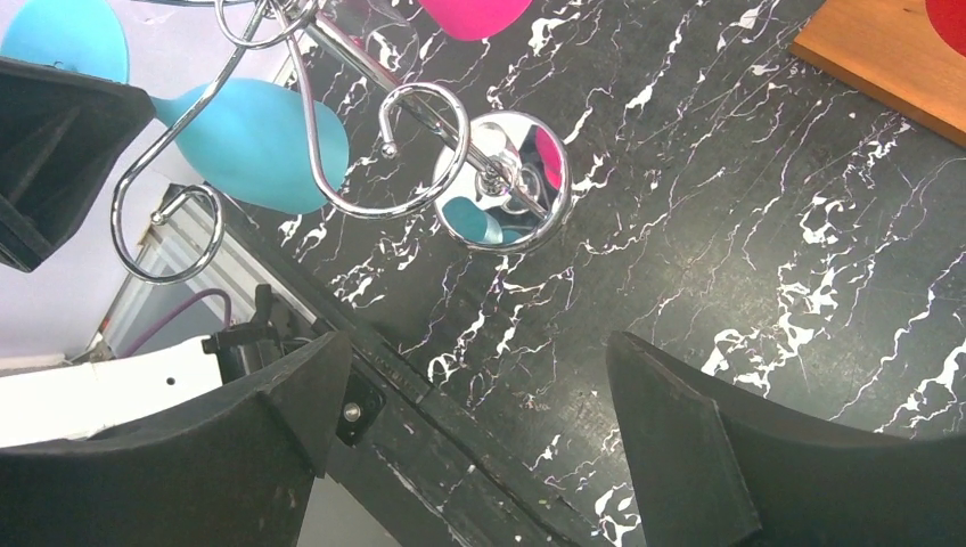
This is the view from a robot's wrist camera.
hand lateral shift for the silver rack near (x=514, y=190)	1.6 inches to the right.
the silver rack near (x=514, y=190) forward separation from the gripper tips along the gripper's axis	11.2 inches.
